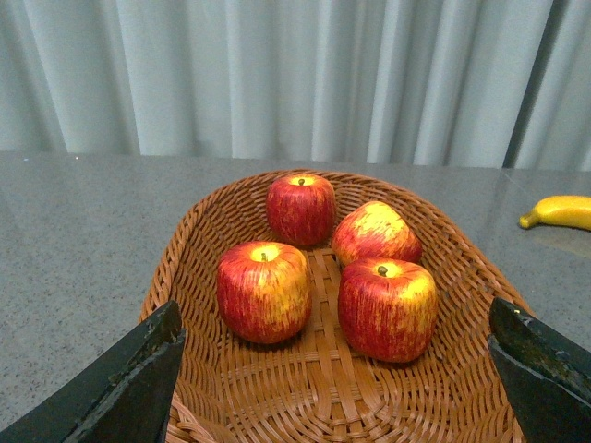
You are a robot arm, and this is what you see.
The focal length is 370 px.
How far does the TCP still need to travel forward to reach the level of the apple at pixel (389, 304)?

It's 93mm.

Side offset from my fingertips to the apple at pixel (389, 304)?

It comes to 48mm to the right.

